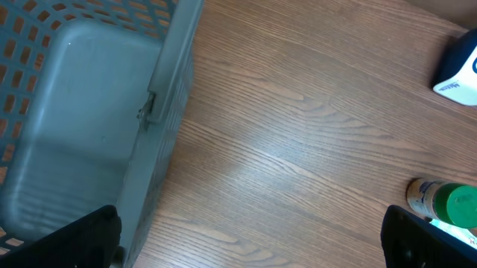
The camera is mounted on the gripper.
Input: If the round lid were removed, would the number of items to the left of the gripper, from the camera's view, go down?
Output: no
Input: With columns numbered from the right edge, is the column shift that would bring the round lid to the centre negative or positive?
Output: positive
